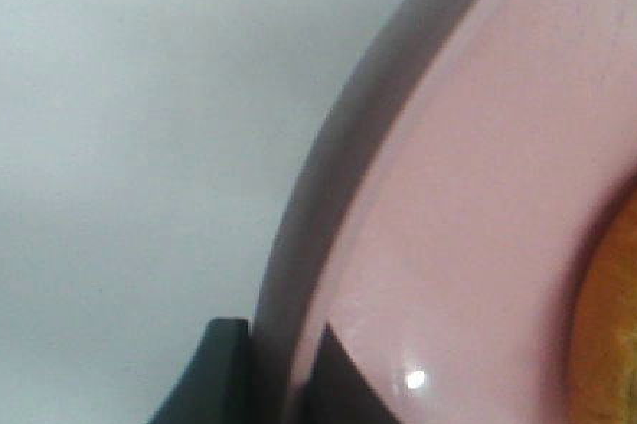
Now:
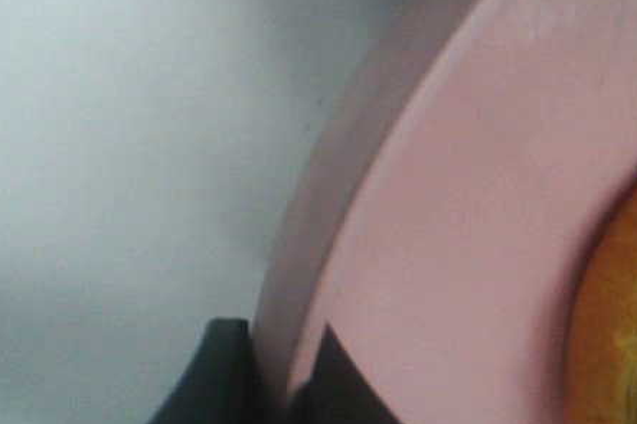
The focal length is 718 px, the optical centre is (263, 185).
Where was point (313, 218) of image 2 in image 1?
moved
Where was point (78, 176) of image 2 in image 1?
hidden
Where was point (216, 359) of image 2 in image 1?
on the gripper
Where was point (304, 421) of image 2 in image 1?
on the gripper
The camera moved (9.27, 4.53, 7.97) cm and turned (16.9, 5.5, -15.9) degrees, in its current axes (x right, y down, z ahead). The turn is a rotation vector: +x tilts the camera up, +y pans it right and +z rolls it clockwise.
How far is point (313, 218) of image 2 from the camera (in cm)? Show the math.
In image 1: it moved, so can't triangulate
Depth by eye ≈ 9.3 cm
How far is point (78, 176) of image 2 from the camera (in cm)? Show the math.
In image 1: hidden, so can't triangulate
Depth by eye ≈ 22.4 cm
